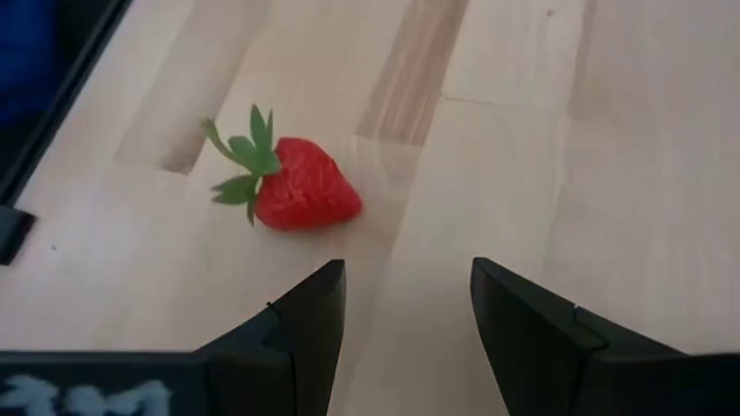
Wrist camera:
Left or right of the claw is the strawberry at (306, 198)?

left

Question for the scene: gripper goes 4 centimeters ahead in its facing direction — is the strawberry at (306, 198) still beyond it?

no

